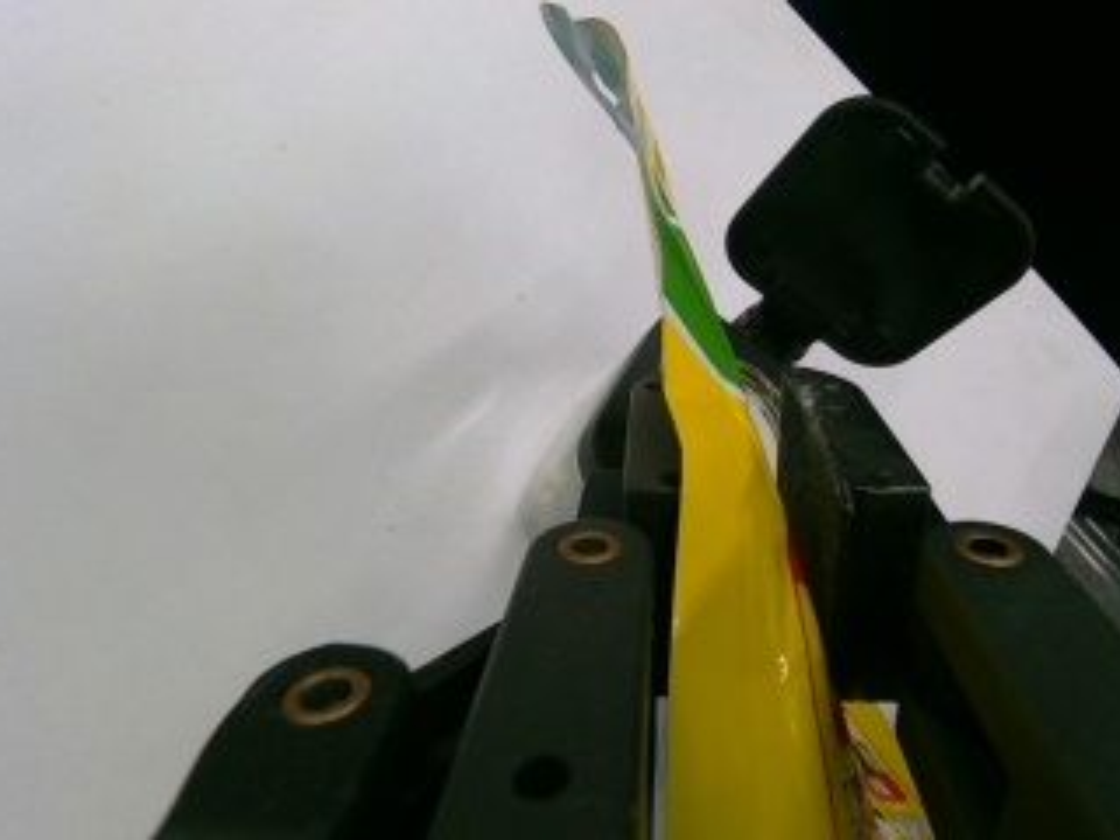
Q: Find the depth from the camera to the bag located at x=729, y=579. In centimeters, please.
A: 8.4 cm.
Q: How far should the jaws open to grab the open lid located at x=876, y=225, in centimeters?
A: 7.3 cm.
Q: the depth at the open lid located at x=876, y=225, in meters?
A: 0.219 m.
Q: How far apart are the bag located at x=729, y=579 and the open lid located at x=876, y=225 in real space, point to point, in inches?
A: 6.4 in.
